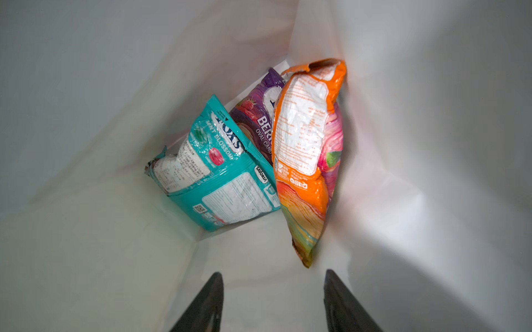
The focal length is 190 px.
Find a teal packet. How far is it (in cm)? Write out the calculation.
Location: (217, 179)
Edge pixels: (185, 139), (259, 215)
Size in pixels = sqrt((259 - 185)^2 + (215 - 139)^2) = 106 px
Real size ≈ 11.5 cm
Depth = focal length * real size / size in pixels = 190 * 11.5 / 106 = 20.6 cm
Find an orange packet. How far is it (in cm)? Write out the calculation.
Location: (307, 141)
Edge pixels: (272, 160), (339, 163)
Size in pixels = sqrt((339 - 272)^2 + (163 - 160)^2) = 67 px
Real size ≈ 5.3 cm
Depth = focal length * real size / size in pixels = 190 * 5.3 / 67 = 15.0 cm
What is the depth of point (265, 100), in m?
0.211
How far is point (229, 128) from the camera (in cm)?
18.4
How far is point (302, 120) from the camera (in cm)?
13.8
